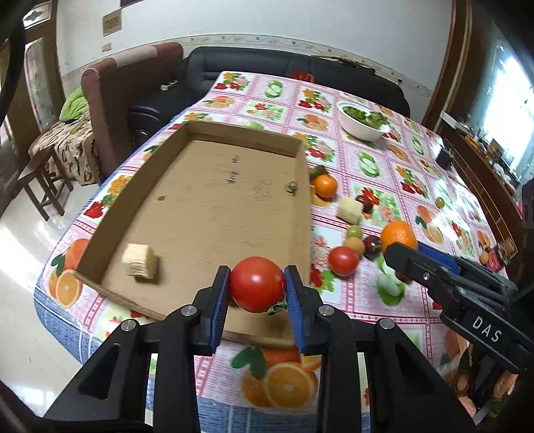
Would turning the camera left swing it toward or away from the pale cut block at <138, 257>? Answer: toward
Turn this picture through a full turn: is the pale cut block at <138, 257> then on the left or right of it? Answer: left
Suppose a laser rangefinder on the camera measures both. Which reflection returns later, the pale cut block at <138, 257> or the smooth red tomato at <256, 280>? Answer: the pale cut block
